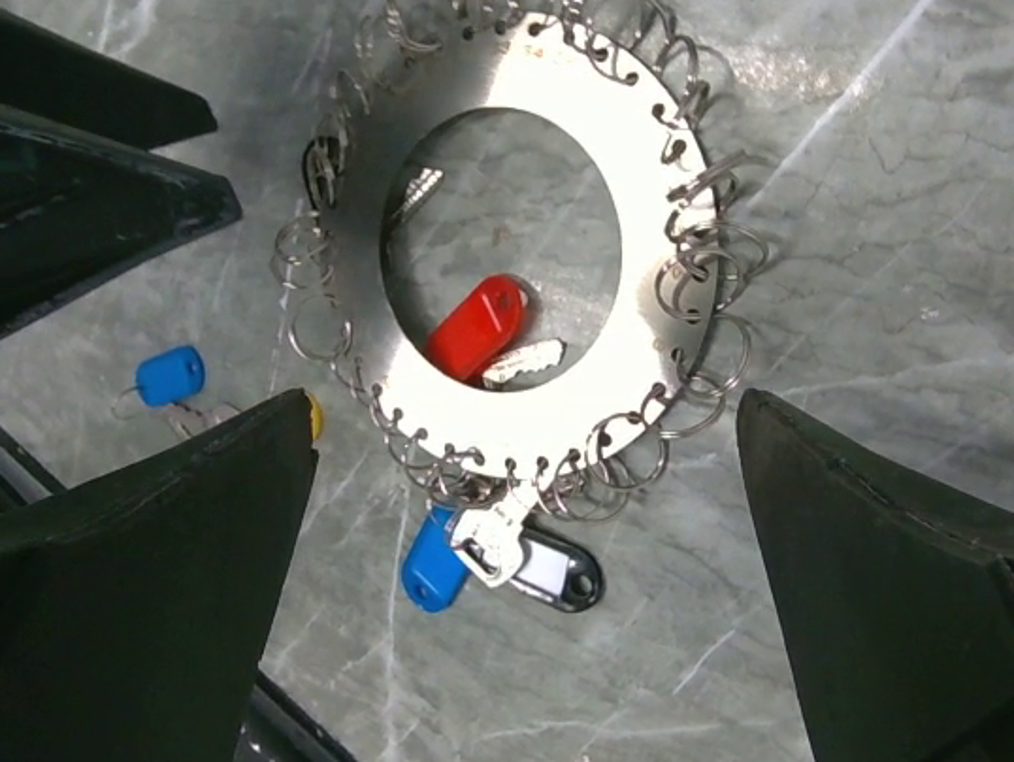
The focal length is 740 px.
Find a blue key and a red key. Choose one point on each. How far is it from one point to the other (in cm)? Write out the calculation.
Blue key: at (432, 568), depth ≈ 25.4 cm
Red key: at (483, 327), depth ≈ 23.2 cm
Gap across the image ≈ 8.5 cm
Depth gap = 25.4 - 23.2 = 2.2 cm
Distance = √(gap across the image² + depth gap²) = √(8.5² + 2.2²) = 8.8 cm
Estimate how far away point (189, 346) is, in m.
0.328
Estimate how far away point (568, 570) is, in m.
0.231
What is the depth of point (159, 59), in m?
0.314
